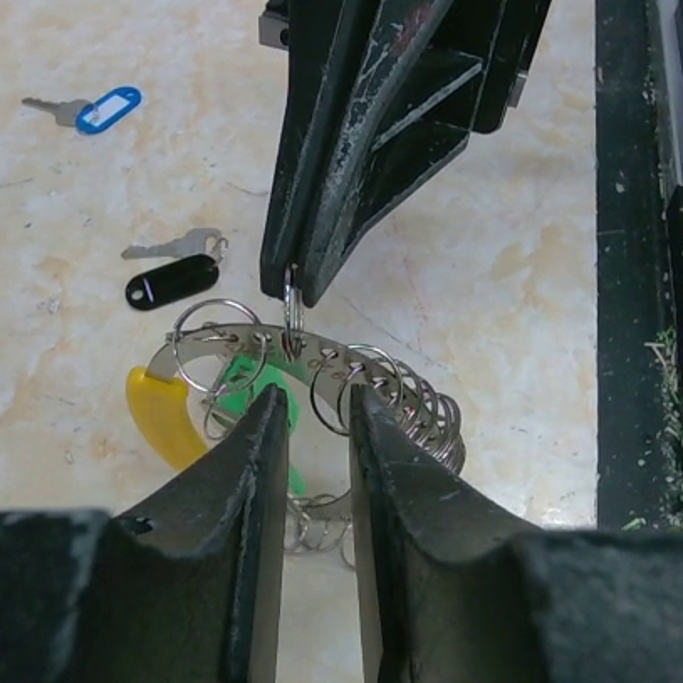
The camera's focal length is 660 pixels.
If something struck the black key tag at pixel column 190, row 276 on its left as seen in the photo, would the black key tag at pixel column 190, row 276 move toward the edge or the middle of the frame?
the middle
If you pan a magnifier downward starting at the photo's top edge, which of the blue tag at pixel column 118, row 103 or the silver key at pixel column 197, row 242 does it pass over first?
the blue tag
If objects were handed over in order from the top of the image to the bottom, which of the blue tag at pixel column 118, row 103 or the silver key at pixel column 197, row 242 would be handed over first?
the blue tag
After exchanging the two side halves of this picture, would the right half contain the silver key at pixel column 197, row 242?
yes
